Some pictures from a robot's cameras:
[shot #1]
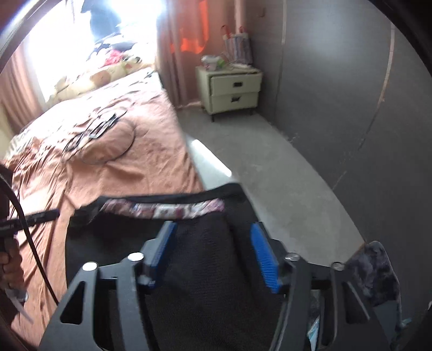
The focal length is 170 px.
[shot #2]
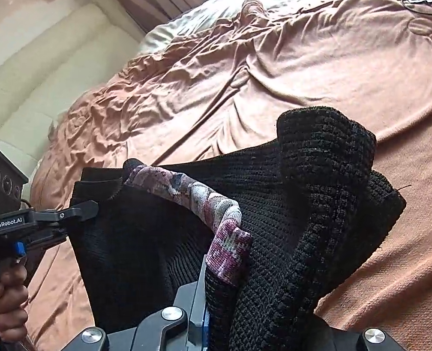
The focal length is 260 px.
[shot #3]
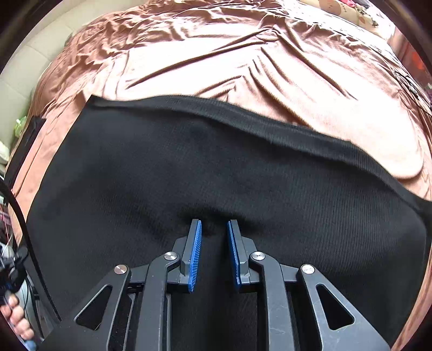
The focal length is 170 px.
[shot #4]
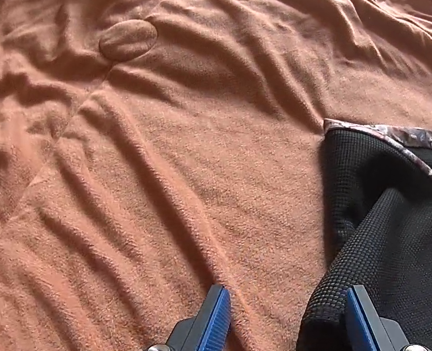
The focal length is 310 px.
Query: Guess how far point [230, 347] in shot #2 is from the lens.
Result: 7.5 centimeters
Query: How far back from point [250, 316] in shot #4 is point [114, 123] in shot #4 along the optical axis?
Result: 6.7 centimeters
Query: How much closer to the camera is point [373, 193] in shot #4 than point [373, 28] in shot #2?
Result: 9.8 centimeters
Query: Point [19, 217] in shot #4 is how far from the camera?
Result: 17.2 centimeters
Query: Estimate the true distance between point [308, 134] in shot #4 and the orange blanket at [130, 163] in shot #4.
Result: 13.8 centimeters
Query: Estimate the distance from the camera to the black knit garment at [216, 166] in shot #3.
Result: 13.4 centimeters
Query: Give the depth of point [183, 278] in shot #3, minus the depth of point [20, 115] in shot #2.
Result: -97.6 centimeters
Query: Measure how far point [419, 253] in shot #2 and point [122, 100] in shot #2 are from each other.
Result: 77.5 centimeters
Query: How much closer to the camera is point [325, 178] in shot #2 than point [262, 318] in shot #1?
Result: 8.8 centimeters
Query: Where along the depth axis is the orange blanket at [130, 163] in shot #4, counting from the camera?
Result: 20.4 centimeters
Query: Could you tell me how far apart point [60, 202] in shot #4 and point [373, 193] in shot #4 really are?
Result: 21.2 centimeters
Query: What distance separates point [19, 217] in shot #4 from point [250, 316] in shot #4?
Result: 15.6 centimeters
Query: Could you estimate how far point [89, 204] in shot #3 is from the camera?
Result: 14.8 centimeters
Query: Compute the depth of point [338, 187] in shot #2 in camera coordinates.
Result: 7.3 centimeters
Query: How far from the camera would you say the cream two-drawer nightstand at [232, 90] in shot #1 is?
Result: 129.1 centimeters
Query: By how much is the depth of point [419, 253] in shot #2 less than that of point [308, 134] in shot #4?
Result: 9.0 centimeters
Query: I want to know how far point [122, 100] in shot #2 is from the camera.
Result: 74.0 centimeters
